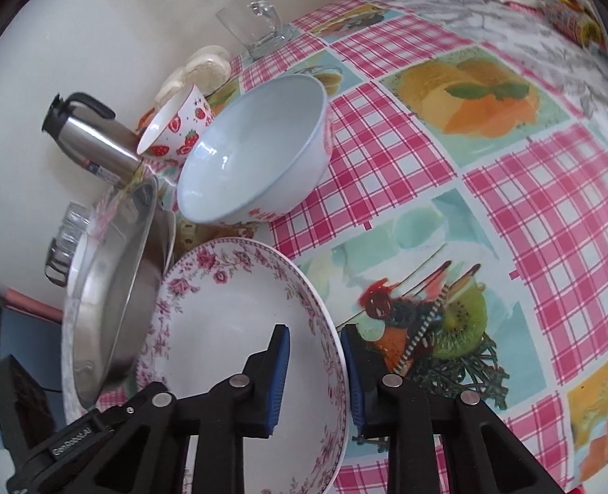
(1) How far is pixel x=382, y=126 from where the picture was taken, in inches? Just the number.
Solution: 6.4
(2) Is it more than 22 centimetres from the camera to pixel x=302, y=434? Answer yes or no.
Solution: no
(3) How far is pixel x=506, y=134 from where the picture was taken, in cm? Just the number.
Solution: 11.3
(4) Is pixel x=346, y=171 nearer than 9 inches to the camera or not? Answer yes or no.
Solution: yes
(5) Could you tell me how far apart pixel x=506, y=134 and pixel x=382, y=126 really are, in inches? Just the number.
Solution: 3.4
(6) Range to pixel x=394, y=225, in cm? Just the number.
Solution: 13.3
